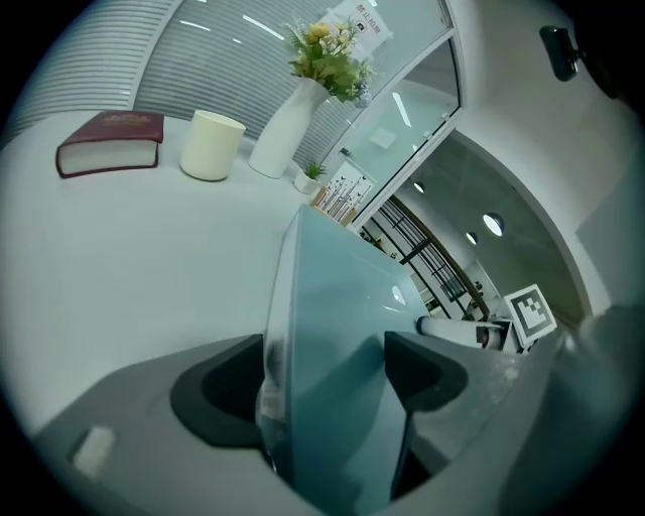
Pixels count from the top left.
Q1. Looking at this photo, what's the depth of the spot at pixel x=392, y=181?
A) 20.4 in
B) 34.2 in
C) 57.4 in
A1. C

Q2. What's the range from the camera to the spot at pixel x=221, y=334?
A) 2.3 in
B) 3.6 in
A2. B

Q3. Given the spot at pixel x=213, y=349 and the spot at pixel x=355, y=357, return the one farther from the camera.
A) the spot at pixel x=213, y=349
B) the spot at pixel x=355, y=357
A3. B

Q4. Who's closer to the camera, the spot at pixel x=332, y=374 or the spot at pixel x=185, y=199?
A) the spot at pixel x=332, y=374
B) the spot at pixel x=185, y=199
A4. A

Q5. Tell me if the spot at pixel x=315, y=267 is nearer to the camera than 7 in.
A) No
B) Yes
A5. B

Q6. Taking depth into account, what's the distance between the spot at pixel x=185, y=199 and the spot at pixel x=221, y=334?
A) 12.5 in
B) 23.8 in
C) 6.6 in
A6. C

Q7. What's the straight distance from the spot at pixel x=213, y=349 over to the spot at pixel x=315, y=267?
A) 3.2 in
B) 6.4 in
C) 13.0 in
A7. A

